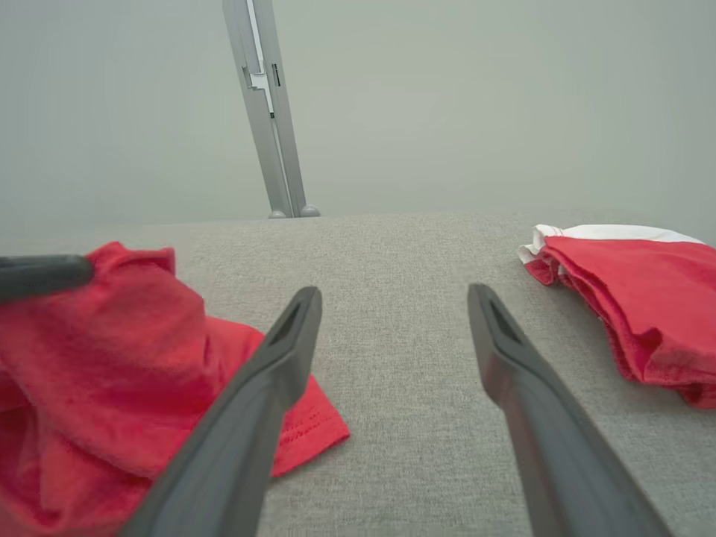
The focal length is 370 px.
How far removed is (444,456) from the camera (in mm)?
178

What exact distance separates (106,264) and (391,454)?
153 millimetres

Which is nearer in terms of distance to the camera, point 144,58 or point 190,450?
point 190,450

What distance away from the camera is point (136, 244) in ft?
1.313

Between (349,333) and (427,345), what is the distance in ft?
0.174

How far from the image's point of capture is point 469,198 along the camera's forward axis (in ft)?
2.447

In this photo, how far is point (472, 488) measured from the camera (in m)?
0.165

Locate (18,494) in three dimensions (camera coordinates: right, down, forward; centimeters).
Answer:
(-13.7, 9.1, 14.8)

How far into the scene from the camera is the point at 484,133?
0.673 metres

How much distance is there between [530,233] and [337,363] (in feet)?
0.797

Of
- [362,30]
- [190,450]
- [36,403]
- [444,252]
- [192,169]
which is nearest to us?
[190,450]

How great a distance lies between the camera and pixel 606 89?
2.021 feet

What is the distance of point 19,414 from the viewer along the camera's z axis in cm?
16.9

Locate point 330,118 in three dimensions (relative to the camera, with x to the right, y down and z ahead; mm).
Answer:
(-51, -275, 678)

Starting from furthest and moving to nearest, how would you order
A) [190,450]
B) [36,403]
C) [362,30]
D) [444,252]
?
[362,30] → [444,252] → [36,403] → [190,450]

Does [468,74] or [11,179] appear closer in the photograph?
[468,74]

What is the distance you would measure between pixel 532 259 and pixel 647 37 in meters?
0.572

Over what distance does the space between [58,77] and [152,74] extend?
0.559 ft

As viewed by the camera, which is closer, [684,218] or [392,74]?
[392,74]

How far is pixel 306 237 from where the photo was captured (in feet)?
1.261

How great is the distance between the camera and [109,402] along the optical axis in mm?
153

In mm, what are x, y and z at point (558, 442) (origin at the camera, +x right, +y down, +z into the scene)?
(34, 30, 61)

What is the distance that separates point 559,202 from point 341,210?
0.455 m
